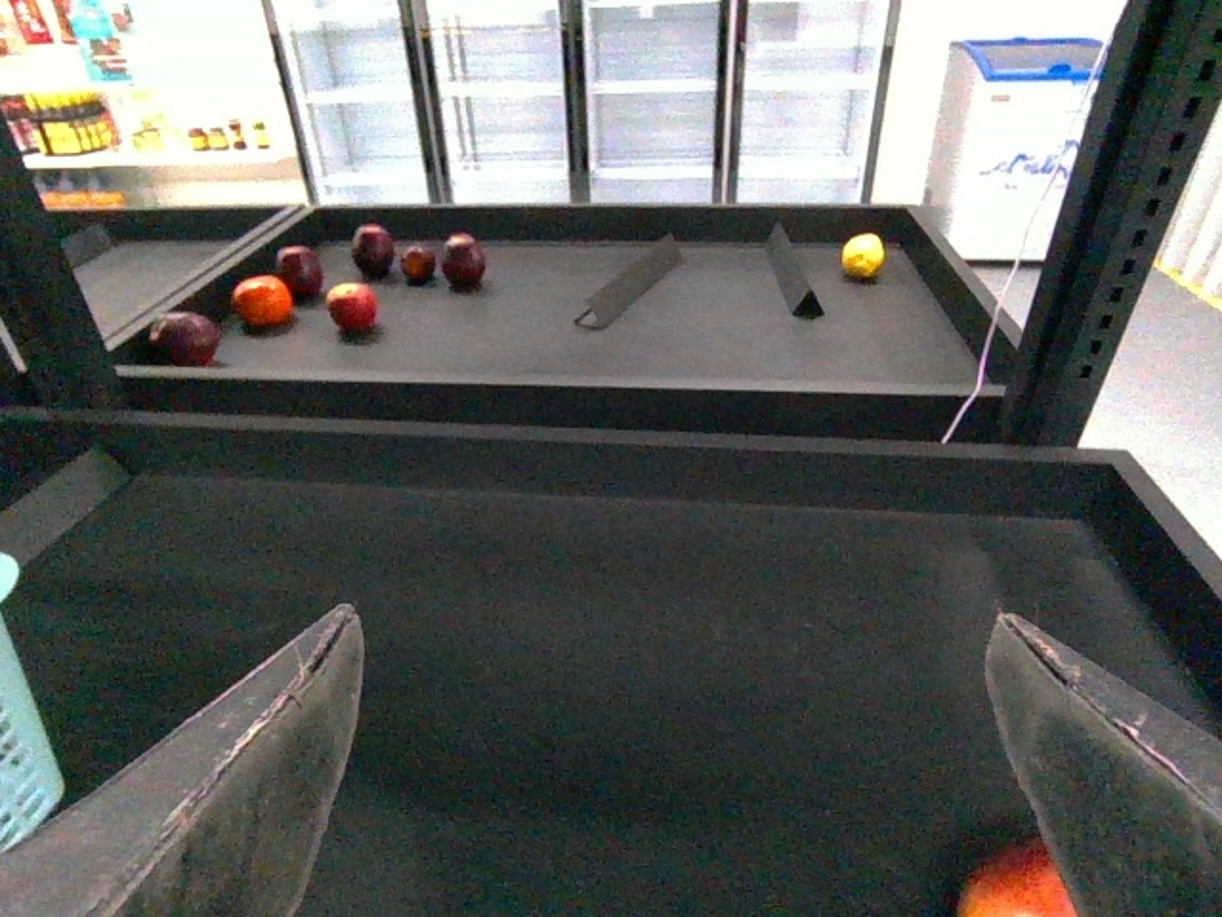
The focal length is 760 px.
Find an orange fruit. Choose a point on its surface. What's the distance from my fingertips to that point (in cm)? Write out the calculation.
Where the fingertips would meet: pixel (671, 638), depth: about 10.0 cm
Orange fruit: pixel (262, 300), depth: about 114.4 cm
Forward = object depth - fingertip depth = 114.4 - 10.0 = 104.4 cm
Right of the fingertips: about -53.6 cm
Down from the fingertips: about -27.5 cm
Total distance = sqrt(forward^2 + right^2 + down^2) = sqrt(104.4^2 + (-53.6)^2 + (-27.5)^2) = 120.5 cm
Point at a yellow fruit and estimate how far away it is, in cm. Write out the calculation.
Position in the image: (863, 255)
Opposite edges: (863, 234), (863, 281)
Span in the image = 281 - 234 = 47 px
Actual span: about 8.3 cm
Depth = focal length * actual span / span in the image = 760 * 8.3 / 47 = 134.2 cm
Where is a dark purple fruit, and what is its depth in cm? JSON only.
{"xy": [186, 339], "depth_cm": 102.0}
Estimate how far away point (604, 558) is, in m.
0.708
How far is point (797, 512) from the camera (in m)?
0.758
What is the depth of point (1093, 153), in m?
0.631
